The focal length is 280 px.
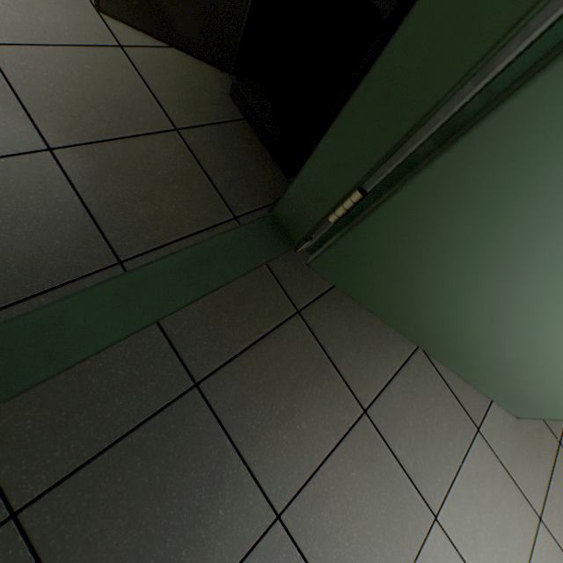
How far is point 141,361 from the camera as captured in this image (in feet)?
2.98

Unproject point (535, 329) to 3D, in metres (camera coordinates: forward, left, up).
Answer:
(1.00, -0.91, -0.17)

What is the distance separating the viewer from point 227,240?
1.17 meters

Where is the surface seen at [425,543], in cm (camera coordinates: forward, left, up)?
(109, -56, -101)

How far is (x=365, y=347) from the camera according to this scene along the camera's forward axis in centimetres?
130

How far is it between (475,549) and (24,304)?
1916 millimetres

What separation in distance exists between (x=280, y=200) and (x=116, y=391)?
93 cm

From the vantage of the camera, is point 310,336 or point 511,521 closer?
point 310,336

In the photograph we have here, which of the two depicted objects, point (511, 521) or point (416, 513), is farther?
point (511, 521)

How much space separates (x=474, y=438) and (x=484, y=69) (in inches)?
60.6

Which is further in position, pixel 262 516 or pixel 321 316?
pixel 321 316

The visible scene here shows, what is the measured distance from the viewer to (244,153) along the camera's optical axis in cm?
142

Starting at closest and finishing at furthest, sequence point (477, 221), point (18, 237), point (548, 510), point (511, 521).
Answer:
point (477, 221) → point (18, 237) → point (511, 521) → point (548, 510)

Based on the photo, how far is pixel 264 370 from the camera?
107 cm

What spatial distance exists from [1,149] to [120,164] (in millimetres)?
355

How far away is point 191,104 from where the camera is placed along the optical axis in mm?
1390

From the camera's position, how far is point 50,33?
1.20 meters

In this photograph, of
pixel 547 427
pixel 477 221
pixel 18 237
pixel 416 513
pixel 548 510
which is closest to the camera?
pixel 477 221

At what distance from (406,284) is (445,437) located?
31.2 inches

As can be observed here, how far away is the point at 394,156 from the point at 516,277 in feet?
1.77

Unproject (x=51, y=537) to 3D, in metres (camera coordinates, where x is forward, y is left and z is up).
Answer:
(0.69, 0.57, -0.63)

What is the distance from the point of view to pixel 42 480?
28.5 inches

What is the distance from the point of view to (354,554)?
970 millimetres
